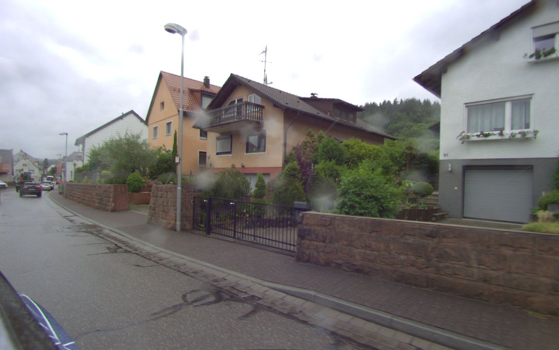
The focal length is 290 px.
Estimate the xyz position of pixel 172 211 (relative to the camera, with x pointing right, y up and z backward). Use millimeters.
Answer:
(-3341, -1175, -9471)

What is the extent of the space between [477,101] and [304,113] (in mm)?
8572

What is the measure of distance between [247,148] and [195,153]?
11058mm

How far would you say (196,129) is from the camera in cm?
2899

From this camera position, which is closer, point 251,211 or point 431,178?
point 251,211

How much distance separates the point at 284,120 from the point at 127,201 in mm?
9683

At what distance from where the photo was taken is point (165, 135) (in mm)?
30028

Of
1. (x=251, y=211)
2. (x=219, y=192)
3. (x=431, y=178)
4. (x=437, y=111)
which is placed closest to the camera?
(x=219, y=192)

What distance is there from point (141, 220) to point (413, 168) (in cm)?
1484

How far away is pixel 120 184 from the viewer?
1767cm

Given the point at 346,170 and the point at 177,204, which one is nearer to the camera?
the point at 177,204

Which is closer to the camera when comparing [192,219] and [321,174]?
[192,219]

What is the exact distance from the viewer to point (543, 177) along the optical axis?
10051 millimetres

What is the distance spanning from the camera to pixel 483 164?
11.5 metres

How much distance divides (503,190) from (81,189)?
25738 millimetres

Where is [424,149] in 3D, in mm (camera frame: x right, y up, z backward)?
(8846, 1429, -17203)

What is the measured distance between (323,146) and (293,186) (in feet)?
18.0

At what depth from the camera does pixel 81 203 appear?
20.7 metres

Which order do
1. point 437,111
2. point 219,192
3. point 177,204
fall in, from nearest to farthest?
1. point 177,204
2. point 219,192
3. point 437,111

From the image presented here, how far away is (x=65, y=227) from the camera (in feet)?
33.3

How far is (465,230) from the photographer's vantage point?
9102mm

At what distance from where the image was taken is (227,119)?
1876 cm

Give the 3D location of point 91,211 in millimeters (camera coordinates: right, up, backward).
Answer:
(-9740, -1945, -15390)
